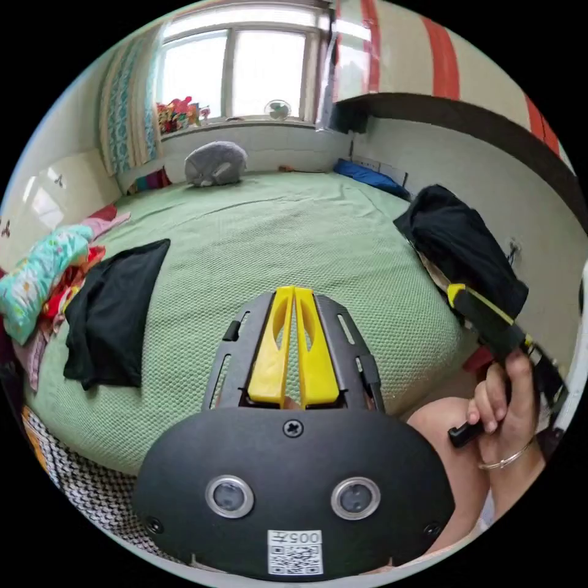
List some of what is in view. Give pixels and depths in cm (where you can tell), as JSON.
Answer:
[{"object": "black garment", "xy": [113, 312]}, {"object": "green bed", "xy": [288, 233], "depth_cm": 47.5}, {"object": "grey plush", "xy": [215, 162], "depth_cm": 81.0}]

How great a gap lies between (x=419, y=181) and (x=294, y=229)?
123.3 centimetres

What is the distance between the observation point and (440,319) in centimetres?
30.2

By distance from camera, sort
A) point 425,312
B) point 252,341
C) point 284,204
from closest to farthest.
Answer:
1. point 252,341
2. point 425,312
3. point 284,204

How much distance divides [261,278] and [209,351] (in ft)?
0.573

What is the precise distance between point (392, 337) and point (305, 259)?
252mm

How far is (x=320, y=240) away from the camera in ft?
1.494

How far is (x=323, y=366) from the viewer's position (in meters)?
0.075

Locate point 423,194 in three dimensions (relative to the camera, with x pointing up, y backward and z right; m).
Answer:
(0.296, -0.354, 0.358)

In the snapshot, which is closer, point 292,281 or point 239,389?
point 239,389

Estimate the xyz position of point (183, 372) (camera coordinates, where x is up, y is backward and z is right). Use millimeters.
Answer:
(-114, -219, -177)

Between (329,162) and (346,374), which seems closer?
(346,374)

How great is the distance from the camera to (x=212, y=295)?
31.3 centimetres

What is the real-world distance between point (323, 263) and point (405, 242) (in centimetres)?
33.5

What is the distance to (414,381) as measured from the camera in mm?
240

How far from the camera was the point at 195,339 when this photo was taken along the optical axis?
0.255m

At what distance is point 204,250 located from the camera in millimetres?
396

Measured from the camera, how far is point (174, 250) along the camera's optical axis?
388 mm
